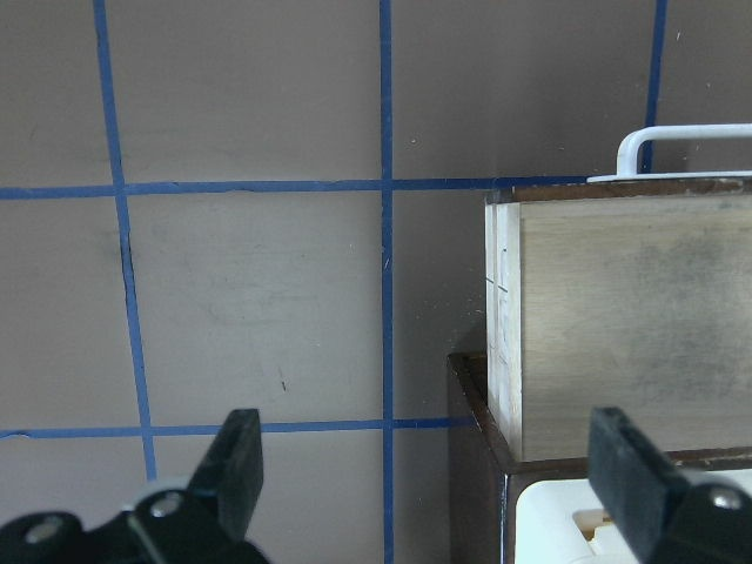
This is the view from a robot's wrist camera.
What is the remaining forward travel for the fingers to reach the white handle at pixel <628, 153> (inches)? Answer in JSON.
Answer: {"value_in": 8.5}
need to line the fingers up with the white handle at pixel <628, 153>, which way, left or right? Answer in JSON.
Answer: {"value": "right"}
